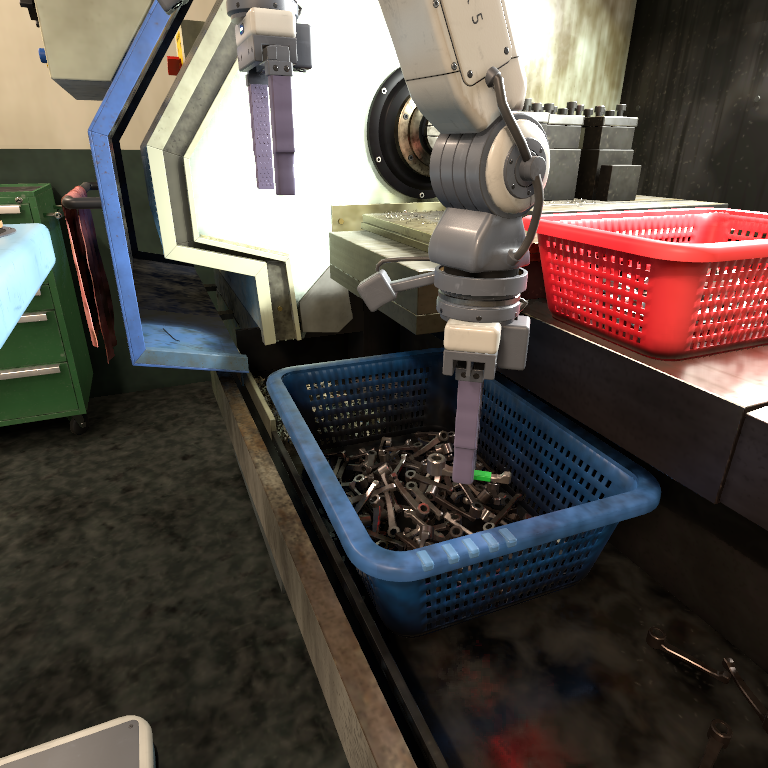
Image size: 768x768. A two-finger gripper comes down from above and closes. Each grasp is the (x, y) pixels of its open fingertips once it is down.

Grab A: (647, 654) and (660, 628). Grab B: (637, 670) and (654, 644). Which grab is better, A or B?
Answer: A

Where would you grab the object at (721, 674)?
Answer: [[643, 630], [732, 691]]

